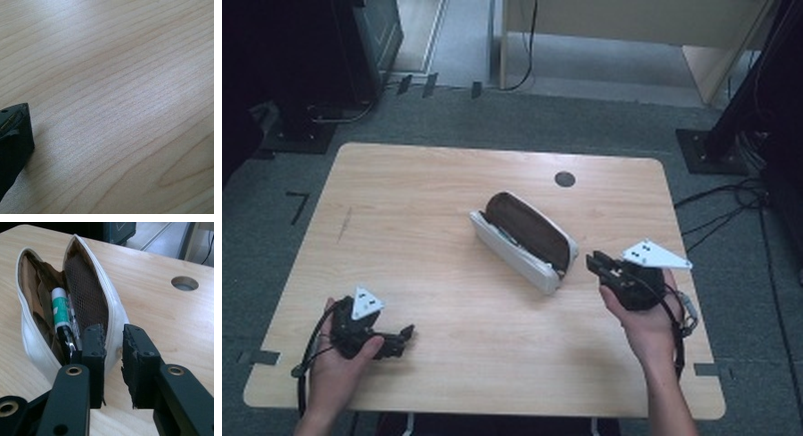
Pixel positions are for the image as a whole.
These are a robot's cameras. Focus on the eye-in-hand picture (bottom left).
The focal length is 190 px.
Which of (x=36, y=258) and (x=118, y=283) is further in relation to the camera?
(x=118, y=283)

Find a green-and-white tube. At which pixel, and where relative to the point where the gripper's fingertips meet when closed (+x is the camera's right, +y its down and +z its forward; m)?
[61, 307], offset (-0.062, -0.034, 0.133)

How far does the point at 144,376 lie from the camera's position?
7.7 centimetres

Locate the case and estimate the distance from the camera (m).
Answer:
[37,342], 0.157 m

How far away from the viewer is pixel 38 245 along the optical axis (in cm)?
50.7

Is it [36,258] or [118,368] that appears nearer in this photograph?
[118,368]

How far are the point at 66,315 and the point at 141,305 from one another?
0.148 meters

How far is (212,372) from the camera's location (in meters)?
0.246

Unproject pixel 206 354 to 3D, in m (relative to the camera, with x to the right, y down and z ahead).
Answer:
(0.133, 0.034, 0.266)

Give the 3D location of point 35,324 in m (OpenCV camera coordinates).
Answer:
(-0.061, -0.004, 0.162)

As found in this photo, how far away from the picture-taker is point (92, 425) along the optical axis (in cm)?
20.4

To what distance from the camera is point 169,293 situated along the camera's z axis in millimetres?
355

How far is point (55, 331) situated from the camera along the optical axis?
0.215 m

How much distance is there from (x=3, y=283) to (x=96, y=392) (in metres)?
0.390

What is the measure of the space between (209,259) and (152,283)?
1.652m

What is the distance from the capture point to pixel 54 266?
430mm

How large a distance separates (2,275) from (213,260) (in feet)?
5.927

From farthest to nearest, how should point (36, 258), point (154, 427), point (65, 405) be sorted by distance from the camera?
point (36, 258)
point (154, 427)
point (65, 405)

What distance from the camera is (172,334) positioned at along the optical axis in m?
0.290
